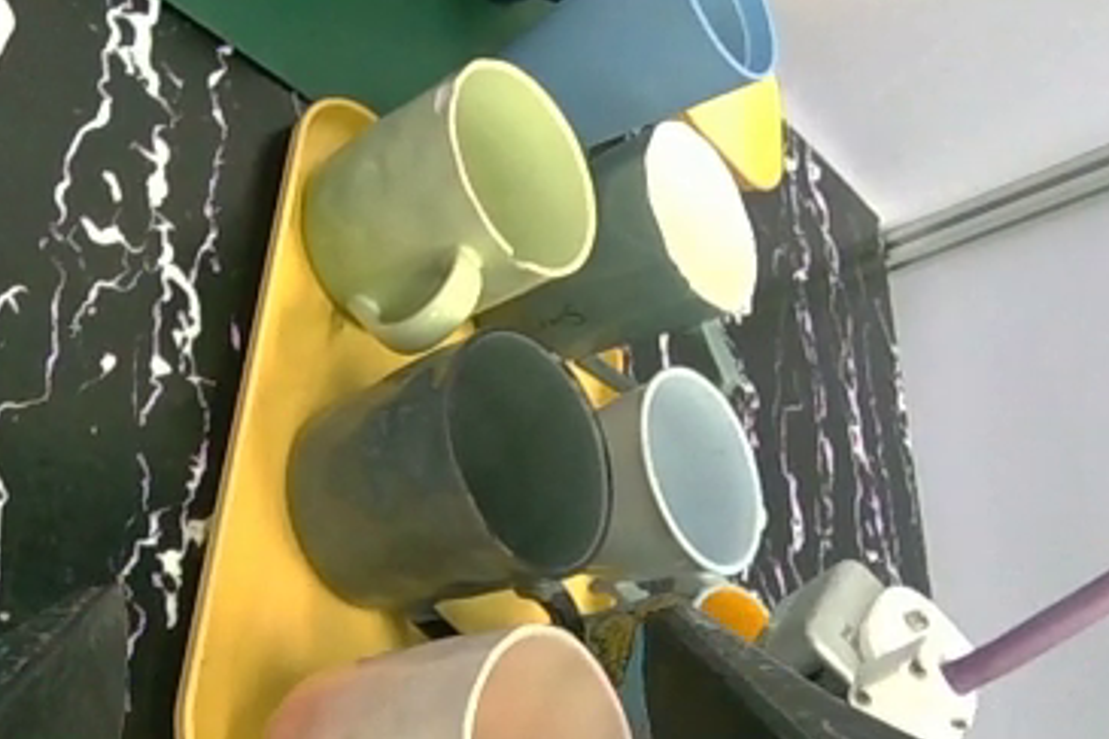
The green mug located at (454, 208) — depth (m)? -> approx. 0.422 m
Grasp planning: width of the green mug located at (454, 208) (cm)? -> approx. 8.0 cm
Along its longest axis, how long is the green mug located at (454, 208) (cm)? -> approx. 11.8 cm
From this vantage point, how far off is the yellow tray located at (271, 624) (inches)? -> approx. 16.4 in
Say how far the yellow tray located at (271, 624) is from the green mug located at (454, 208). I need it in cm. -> approx. 16.1 cm
